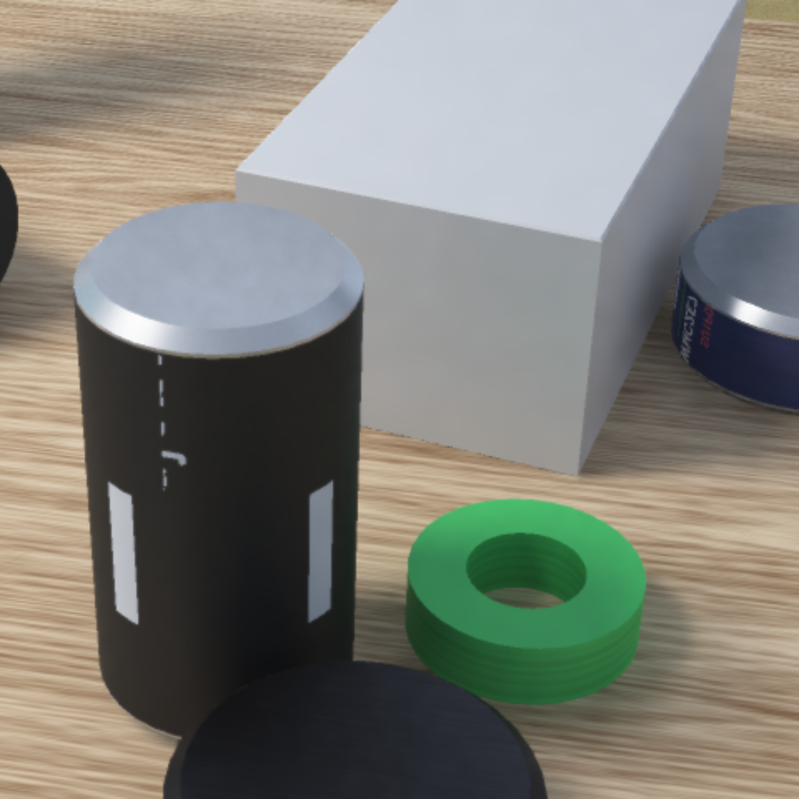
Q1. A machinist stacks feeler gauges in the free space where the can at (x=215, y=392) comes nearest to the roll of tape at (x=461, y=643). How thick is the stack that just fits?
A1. 16 mm

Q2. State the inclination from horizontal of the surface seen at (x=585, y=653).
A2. 90 degrees

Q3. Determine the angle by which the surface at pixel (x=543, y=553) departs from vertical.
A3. 0 degrees

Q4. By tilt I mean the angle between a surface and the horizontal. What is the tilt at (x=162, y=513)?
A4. 90 degrees

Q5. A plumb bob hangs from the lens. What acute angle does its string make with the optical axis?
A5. 56 degrees

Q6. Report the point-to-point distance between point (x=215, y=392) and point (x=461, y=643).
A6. 114 mm

